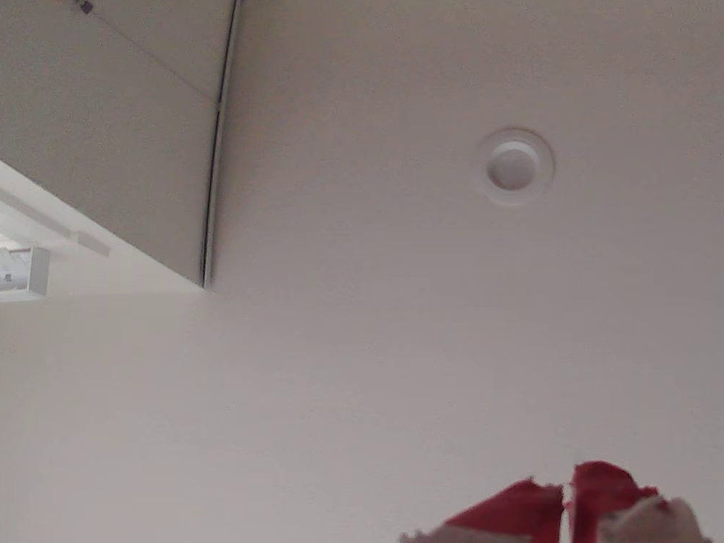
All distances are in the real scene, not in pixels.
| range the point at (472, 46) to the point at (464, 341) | 30.2 cm. |
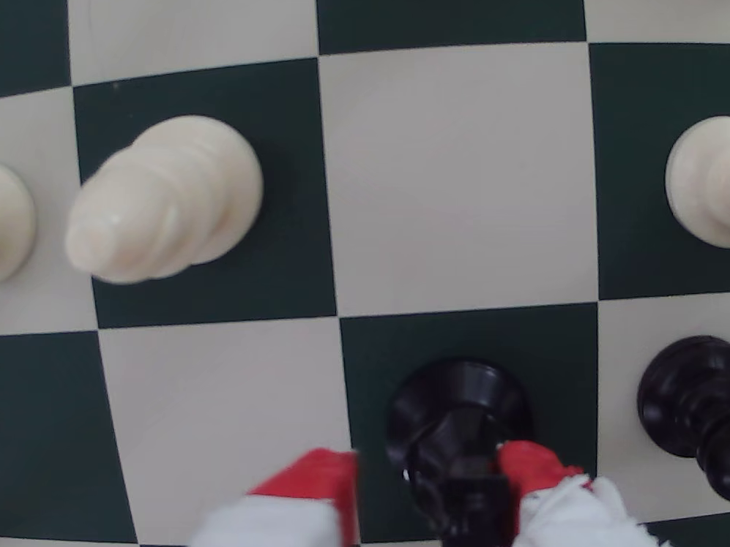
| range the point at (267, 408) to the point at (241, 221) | 2.9 cm. |
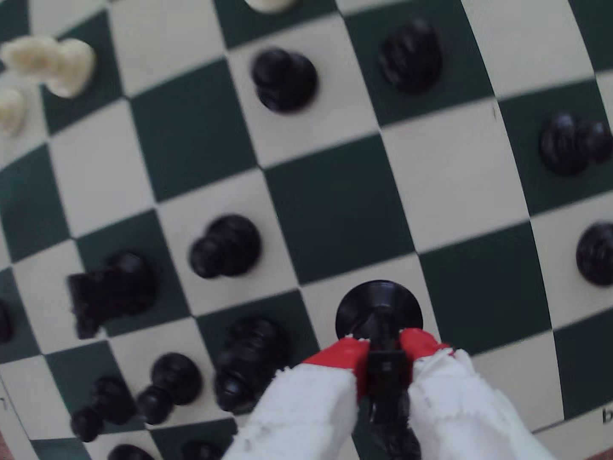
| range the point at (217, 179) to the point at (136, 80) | 4.4 cm. |
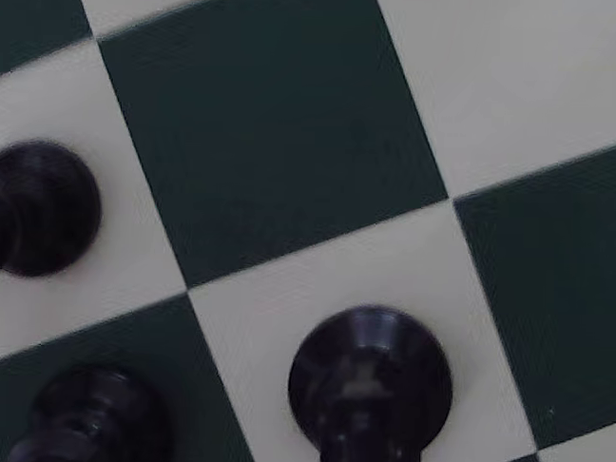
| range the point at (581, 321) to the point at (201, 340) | 5.0 cm. |
